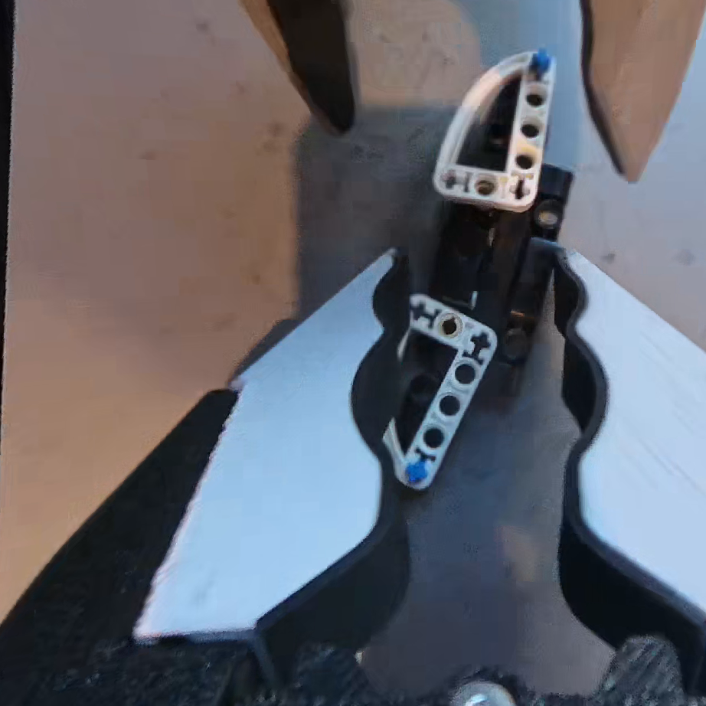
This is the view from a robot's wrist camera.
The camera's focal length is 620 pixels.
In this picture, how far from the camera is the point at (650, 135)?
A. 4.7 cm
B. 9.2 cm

B. 9.2 cm

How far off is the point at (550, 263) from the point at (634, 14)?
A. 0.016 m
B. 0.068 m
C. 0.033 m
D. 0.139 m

B. 0.068 m

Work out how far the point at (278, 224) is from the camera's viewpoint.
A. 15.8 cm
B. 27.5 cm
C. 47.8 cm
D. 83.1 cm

A. 15.8 cm

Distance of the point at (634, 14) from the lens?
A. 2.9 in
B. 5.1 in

A. 2.9 in

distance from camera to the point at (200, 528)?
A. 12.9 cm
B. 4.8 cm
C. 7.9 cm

C. 7.9 cm

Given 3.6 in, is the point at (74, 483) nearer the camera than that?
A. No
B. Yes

A. No

